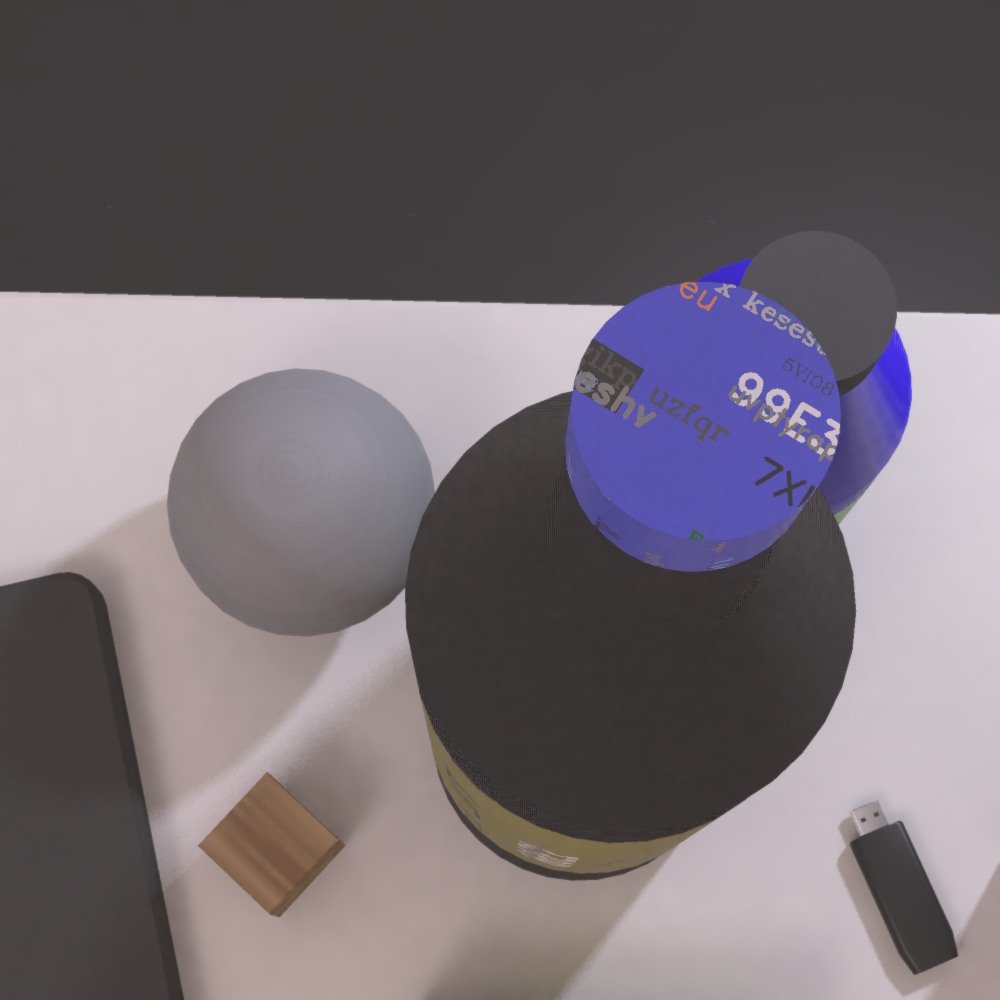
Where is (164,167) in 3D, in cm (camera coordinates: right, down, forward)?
(-21.3, -21.1, 124.6)

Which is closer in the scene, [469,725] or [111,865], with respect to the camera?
[469,725]

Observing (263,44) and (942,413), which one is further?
(263,44)

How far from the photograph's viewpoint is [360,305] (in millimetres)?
538

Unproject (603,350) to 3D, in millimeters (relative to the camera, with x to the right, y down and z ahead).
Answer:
(12, -17, 220)

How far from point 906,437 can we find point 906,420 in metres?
0.120

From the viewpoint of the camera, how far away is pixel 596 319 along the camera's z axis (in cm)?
53.7

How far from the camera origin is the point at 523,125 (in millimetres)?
1255

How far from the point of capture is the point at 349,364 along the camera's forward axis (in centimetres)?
53.4

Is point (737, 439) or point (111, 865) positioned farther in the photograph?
point (111, 865)

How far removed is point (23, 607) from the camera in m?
0.505

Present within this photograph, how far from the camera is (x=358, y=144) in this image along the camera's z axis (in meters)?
1.251

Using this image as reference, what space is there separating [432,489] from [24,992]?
6.27 inches

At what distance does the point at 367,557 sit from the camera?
1.527 feet

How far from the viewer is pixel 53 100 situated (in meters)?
1.256

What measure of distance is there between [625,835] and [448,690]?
45 millimetres

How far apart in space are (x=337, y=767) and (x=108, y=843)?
61 mm
